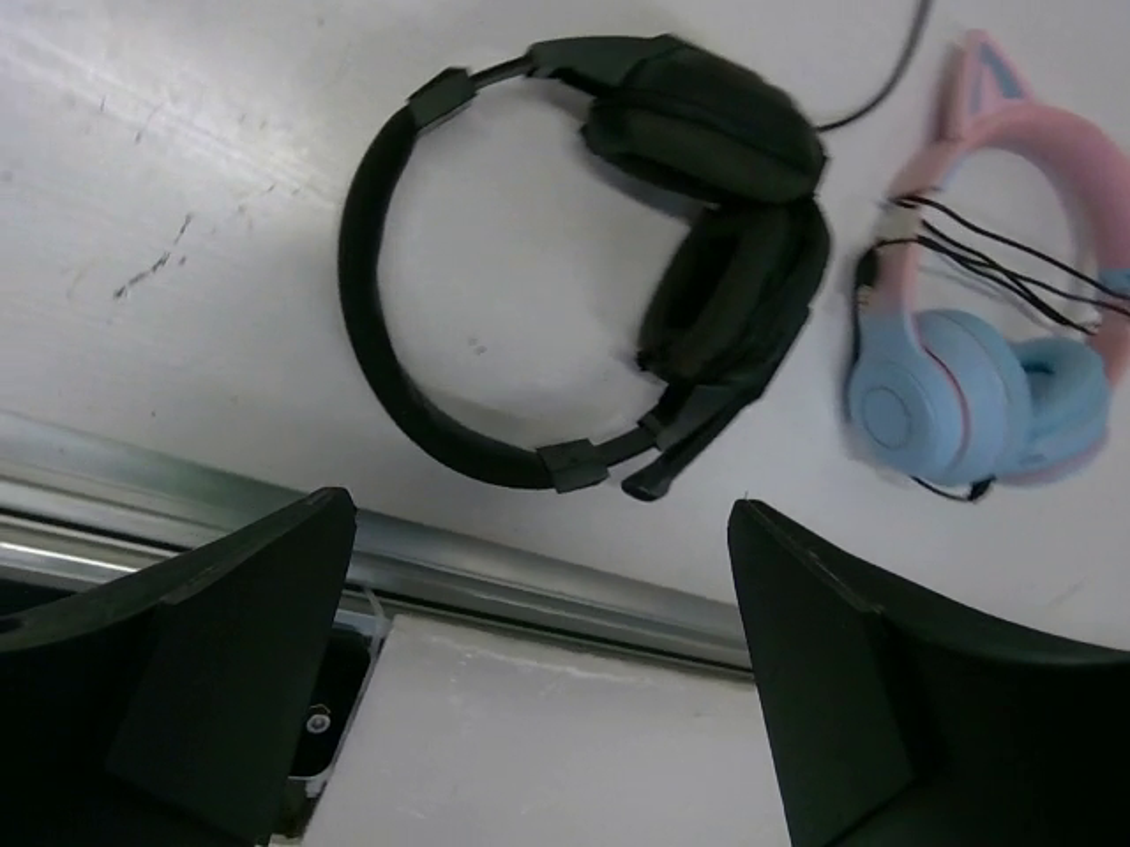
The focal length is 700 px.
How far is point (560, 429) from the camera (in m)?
0.323
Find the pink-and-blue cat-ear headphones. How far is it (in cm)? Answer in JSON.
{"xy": [956, 404], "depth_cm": 31.4}
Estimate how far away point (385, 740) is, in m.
0.325
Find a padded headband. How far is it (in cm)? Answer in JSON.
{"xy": [994, 110], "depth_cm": 33.7}
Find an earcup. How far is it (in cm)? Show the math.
Location: (693, 124)
Edge pixels: (613, 91), (819, 173)
Span in the image = sqrt((819 - 613)^2 + (173 - 91)^2) = 222 px
True span: about 8.5 cm
Depth = focal length * true span / span in the image = 700 * 8.5 / 222 = 26.8 cm
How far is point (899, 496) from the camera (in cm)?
41.2
